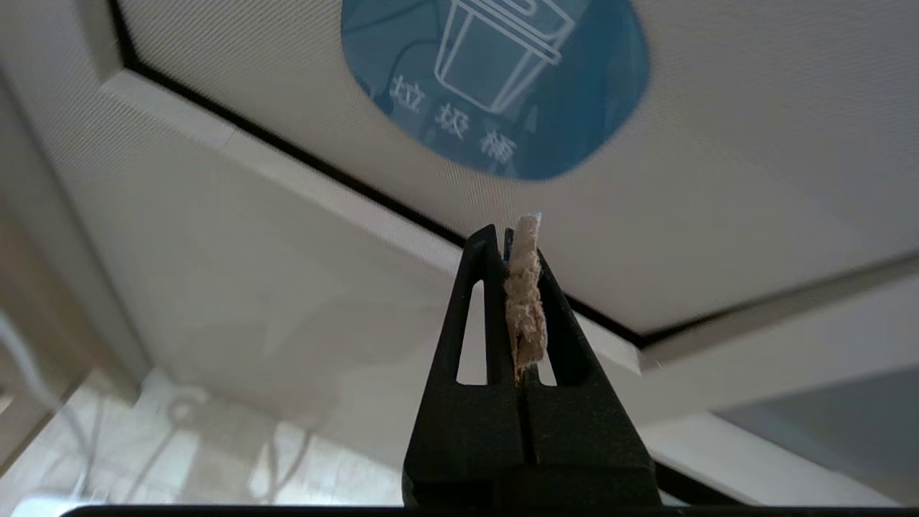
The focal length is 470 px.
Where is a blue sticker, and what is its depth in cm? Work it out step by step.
Position in the image: (505, 80)
Endpoints: (364, 90), (642, 90)
Size in pixels = 642 - 364 = 278 px
True size ≈ 10.2 cm
Distance = focal length × true size / size in pixels = 470 × 10.2 / 278 = 17.2 cm
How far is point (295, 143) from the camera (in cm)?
22.4
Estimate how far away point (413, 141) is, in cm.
19.7
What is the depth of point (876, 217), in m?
0.15
